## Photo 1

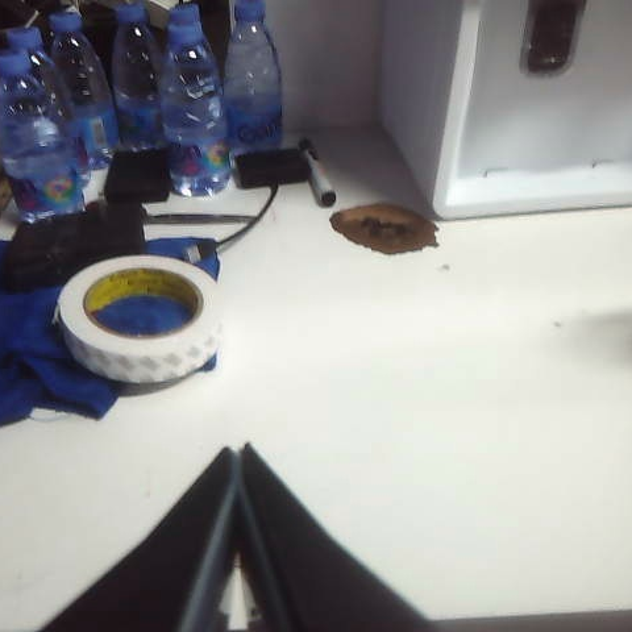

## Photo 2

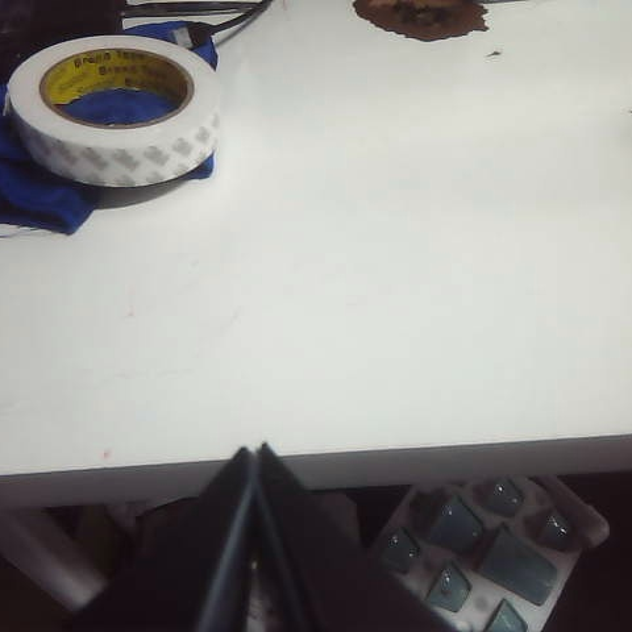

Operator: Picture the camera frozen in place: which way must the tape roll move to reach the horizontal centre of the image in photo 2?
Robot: right
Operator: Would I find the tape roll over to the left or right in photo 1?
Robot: left
